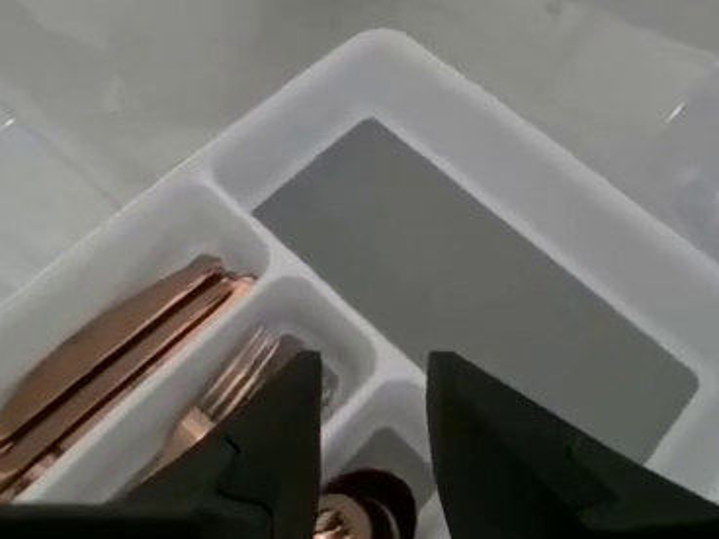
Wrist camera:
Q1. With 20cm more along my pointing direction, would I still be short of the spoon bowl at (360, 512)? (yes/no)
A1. no

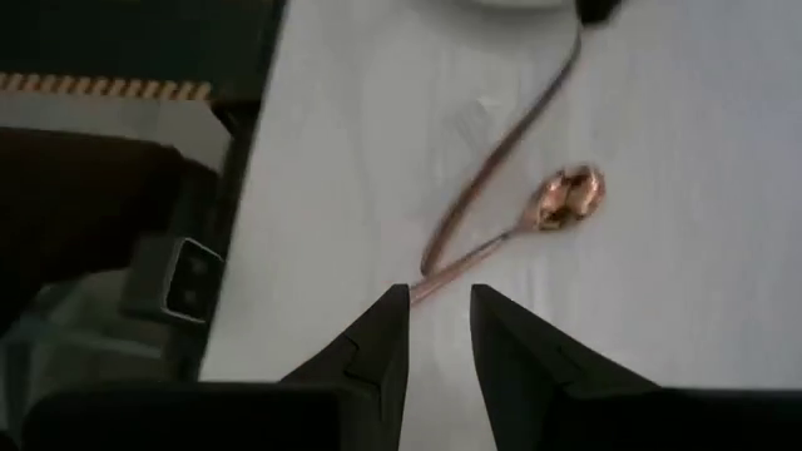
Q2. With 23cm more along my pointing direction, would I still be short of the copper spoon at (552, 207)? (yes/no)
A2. no

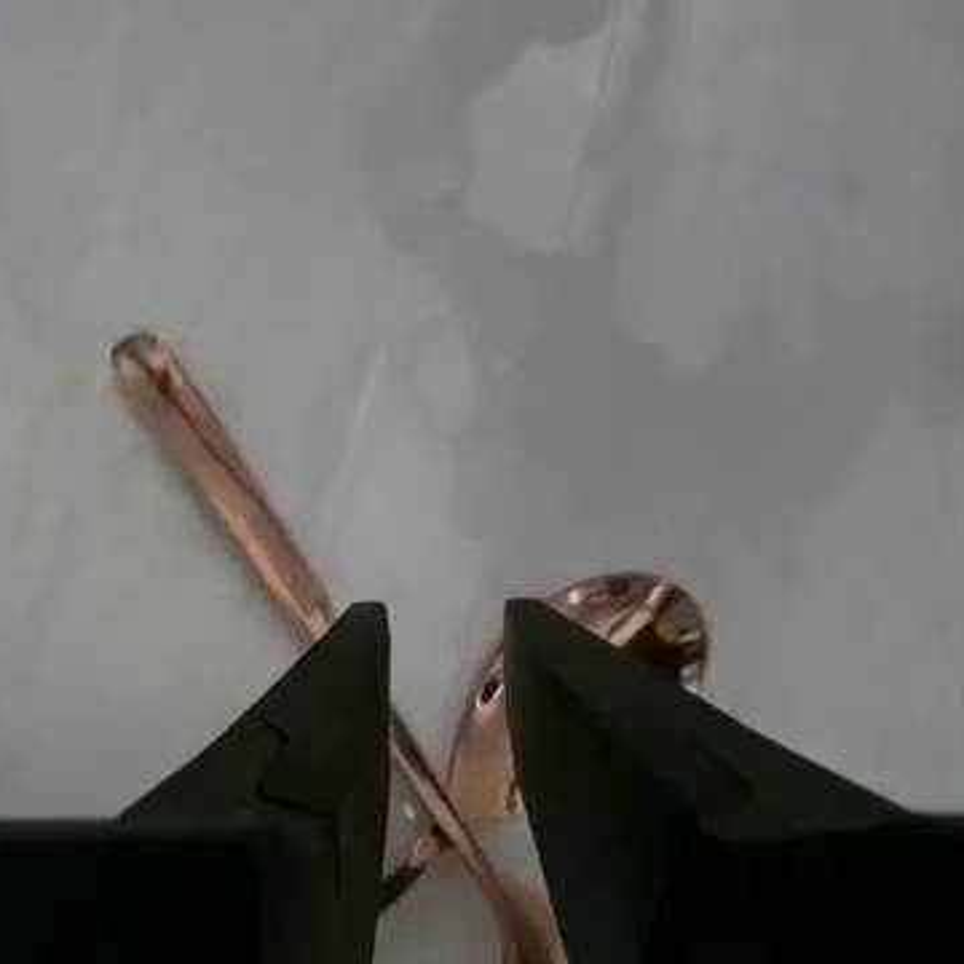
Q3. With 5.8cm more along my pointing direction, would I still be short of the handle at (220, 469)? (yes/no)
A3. yes

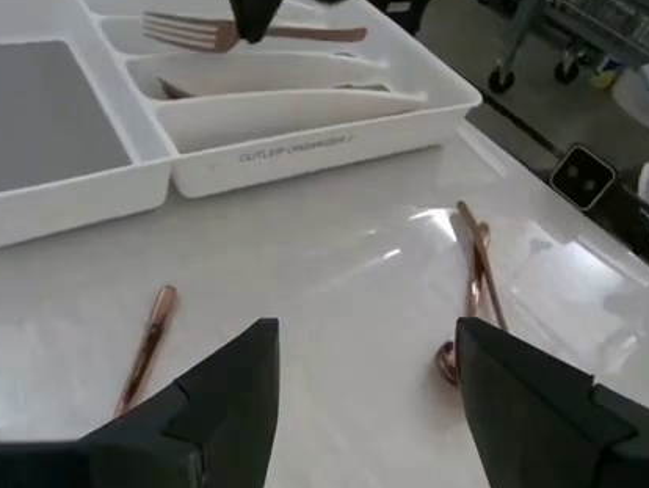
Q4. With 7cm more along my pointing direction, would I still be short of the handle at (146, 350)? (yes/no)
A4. yes

